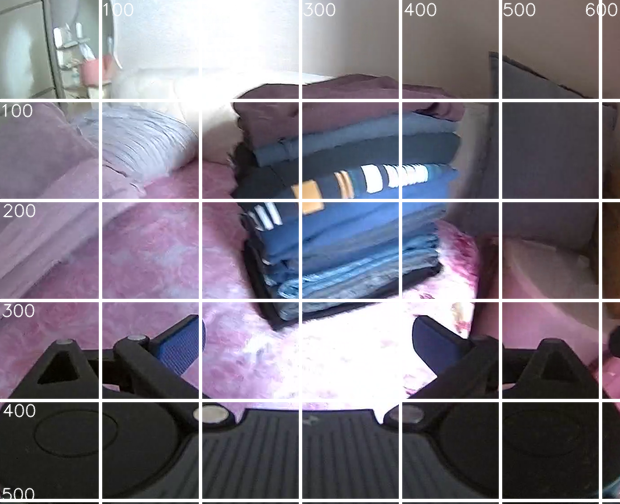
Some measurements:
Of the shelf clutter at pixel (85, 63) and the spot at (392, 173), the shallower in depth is the spot at (392, 173).
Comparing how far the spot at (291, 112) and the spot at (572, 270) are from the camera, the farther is the spot at (572, 270).
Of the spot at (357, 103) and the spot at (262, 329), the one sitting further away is the spot at (262, 329).
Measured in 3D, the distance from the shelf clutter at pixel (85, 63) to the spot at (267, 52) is 106.9 cm.
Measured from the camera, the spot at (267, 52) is 102.0 cm away.
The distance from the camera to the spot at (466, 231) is 82.1 cm.
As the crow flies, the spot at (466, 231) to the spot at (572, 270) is 33.1 cm.
